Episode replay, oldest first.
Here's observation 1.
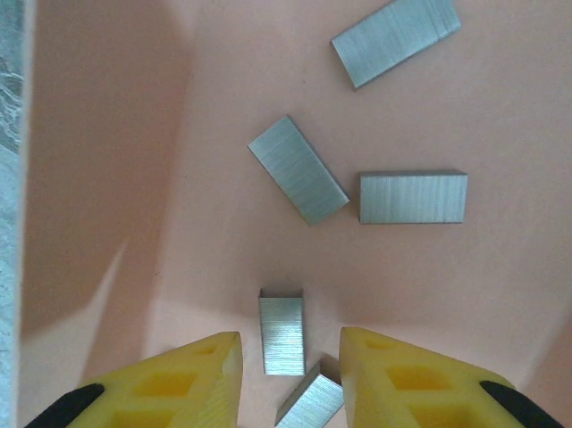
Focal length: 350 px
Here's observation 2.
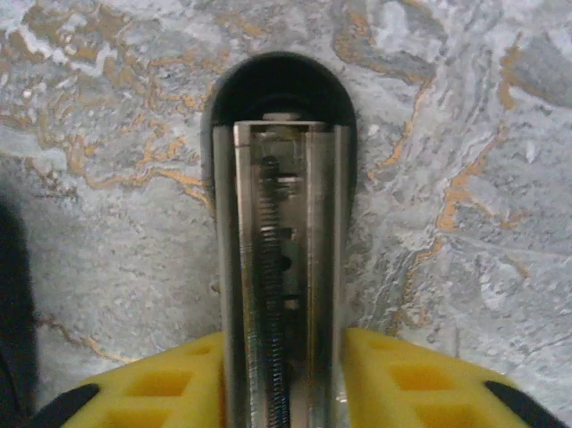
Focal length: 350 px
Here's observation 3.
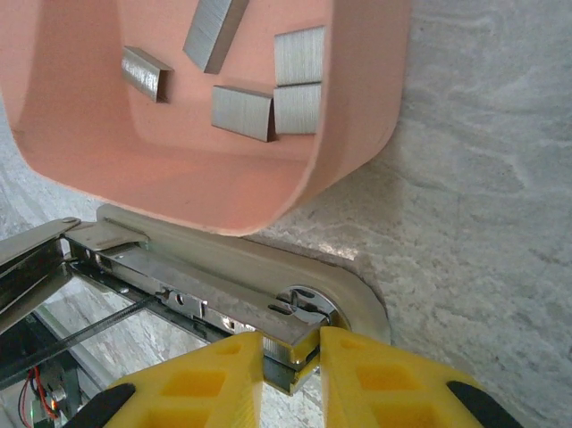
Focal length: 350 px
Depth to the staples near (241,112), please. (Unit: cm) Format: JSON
{"value_cm": 10}

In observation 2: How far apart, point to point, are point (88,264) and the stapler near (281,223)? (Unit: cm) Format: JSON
{"value_cm": 6}

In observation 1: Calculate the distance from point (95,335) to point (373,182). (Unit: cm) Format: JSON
{"value_cm": 8}

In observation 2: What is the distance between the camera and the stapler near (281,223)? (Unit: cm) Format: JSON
{"value_cm": 7}

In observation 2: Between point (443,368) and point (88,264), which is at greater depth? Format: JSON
{"value": "point (88,264)"}

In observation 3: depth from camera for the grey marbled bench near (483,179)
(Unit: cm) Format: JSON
{"value_cm": 7}

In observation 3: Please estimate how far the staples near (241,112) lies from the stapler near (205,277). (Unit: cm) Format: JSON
{"value_cm": 5}

